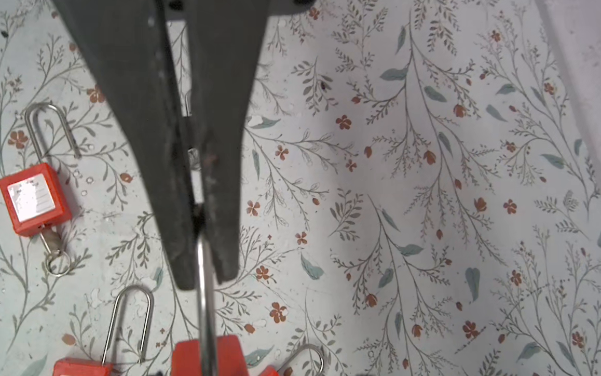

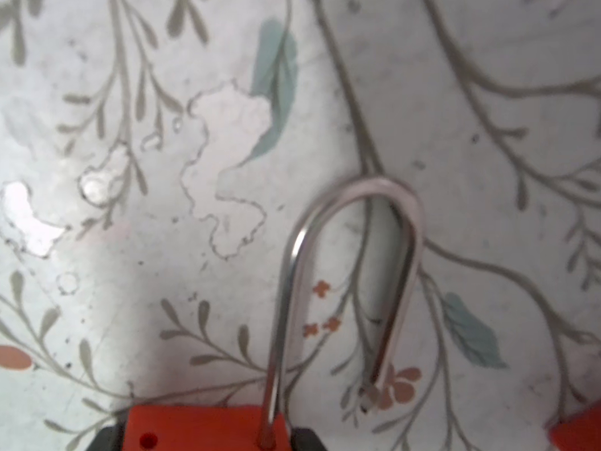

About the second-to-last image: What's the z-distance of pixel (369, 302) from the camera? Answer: 347 millimeters.
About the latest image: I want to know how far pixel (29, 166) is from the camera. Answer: 60 millimeters.
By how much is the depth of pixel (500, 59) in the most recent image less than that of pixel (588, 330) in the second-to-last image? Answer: 345 millimeters.
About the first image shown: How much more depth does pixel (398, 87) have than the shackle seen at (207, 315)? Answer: 342 millimeters.
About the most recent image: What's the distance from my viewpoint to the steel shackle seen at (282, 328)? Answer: 87 millimeters.
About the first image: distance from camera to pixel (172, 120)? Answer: 67 millimeters.
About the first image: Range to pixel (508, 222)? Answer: 422 millimeters.
